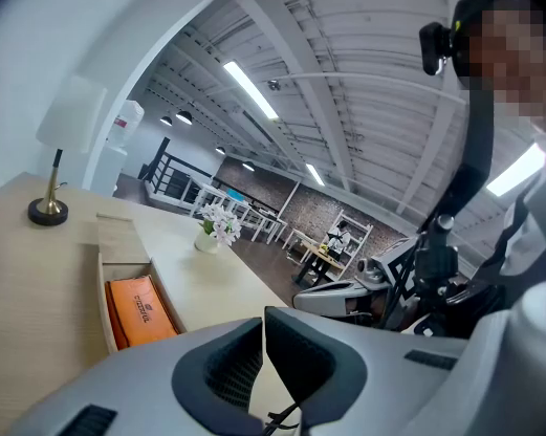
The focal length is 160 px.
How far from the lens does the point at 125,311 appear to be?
0.15m

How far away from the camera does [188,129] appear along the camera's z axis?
4.40 meters

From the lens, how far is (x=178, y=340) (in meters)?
0.06

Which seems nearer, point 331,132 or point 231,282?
point 231,282

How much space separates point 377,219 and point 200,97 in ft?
19.21

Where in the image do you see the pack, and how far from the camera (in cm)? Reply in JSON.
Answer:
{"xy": [135, 311], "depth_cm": 16.1}

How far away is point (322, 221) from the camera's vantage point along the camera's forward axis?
15.079 feet

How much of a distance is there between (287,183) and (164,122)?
4333 mm

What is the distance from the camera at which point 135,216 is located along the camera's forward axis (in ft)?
1.72

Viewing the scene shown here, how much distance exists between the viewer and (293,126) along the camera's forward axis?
3.26m

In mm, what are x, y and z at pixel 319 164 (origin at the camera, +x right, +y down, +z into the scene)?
(1248, -1471, 4151)

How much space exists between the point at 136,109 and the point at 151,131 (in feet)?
12.82

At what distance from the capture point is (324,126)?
2.37m

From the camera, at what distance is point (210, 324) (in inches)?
12.27

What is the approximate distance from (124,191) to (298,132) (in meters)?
3.80

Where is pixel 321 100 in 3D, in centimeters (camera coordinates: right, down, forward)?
(66.7, -161.9, 188.5)

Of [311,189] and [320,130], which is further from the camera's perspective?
[311,189]
